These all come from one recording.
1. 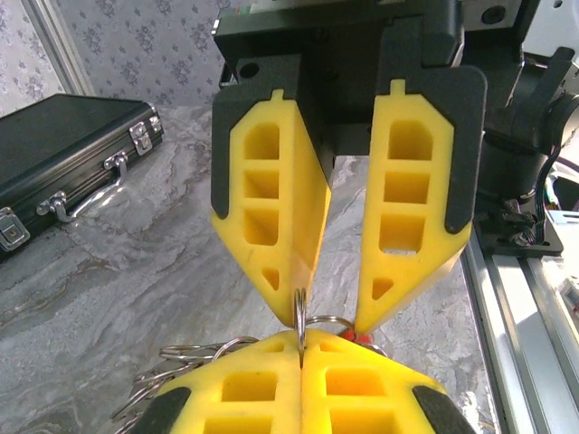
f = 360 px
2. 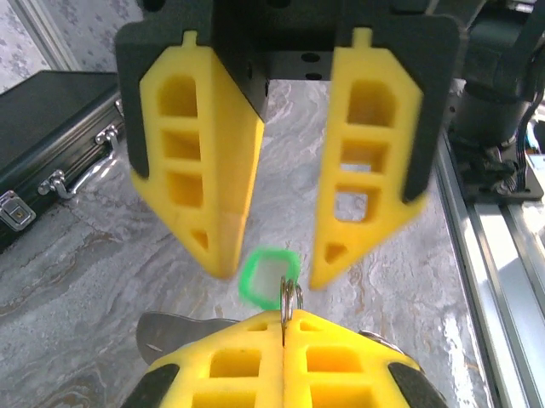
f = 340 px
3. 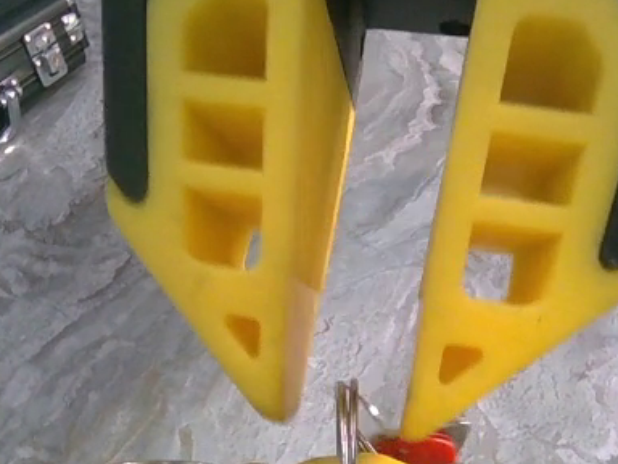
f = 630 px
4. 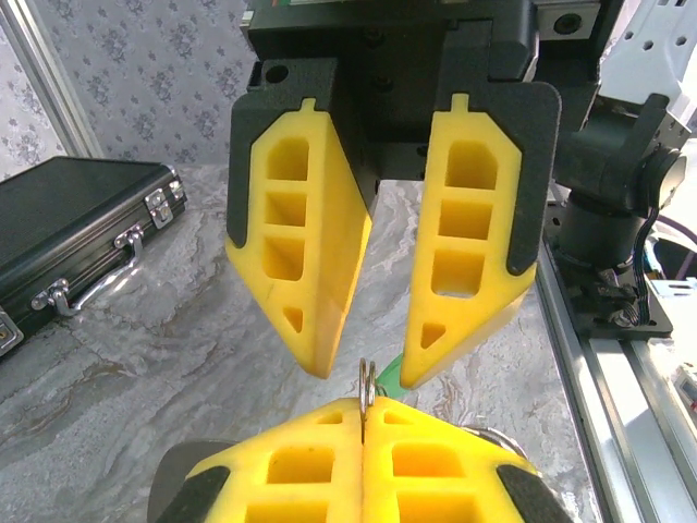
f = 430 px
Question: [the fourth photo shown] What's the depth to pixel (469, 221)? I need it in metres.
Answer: 0.10 m.

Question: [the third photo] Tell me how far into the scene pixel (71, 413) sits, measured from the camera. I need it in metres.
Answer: 0.29 m.

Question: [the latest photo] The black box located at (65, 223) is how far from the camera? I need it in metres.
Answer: 0.40 m.

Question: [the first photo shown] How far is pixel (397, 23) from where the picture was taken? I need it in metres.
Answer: 0.09 m.

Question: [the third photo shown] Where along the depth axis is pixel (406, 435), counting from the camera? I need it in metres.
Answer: 0.08 m.

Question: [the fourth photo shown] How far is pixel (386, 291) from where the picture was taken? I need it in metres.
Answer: 0.39 m.

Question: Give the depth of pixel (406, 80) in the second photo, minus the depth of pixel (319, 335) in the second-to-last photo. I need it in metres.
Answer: -0.24 m.

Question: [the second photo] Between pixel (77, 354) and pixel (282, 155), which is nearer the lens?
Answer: Pixel (77, 354).

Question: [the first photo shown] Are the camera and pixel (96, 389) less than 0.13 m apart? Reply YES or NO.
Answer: NO.

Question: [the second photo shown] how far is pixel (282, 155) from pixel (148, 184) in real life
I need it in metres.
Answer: 0.33 m.

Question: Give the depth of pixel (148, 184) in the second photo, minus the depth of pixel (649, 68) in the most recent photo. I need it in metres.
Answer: -0.20 m.

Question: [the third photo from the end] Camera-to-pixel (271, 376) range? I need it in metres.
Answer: 0.06 m.

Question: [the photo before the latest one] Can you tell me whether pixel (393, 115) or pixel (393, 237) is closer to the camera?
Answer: Pixel (393, 237).

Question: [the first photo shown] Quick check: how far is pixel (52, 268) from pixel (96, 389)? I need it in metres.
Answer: 0.16 m.

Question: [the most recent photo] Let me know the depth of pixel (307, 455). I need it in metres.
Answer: 0.07 m.

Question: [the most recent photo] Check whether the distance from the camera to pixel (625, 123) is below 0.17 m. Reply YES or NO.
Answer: NO.

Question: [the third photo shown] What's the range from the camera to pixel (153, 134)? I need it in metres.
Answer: 0.08 m.

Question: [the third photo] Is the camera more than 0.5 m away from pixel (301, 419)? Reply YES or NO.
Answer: NO.

